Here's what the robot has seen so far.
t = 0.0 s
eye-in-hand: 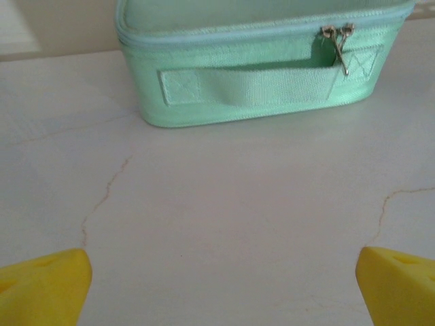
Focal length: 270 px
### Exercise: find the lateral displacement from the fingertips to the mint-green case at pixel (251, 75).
2.4 cm right

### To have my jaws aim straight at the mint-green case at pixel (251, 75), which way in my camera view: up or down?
Up

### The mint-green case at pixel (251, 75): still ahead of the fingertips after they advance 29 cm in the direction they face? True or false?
False

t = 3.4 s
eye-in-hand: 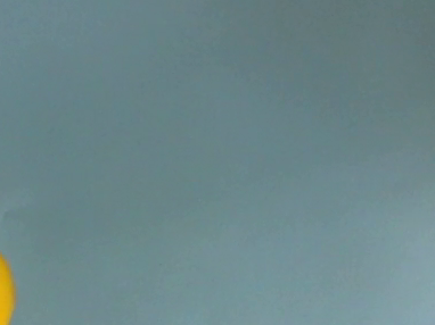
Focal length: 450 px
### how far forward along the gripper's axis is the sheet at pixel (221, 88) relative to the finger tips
About 3.8 cm

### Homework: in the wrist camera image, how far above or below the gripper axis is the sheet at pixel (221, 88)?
2.6 cm up

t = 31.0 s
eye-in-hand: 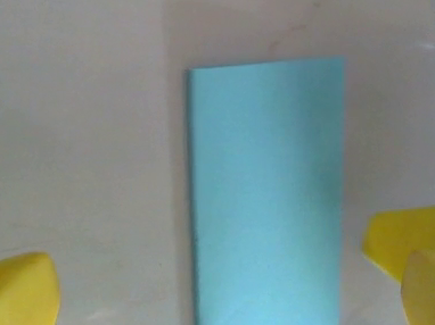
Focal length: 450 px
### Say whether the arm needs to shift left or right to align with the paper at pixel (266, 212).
Right

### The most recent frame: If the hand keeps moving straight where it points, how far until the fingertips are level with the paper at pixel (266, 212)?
About 8.5 cm

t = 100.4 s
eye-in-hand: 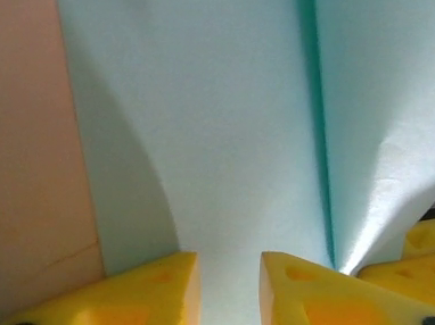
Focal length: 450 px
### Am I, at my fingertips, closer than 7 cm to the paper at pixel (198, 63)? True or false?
True

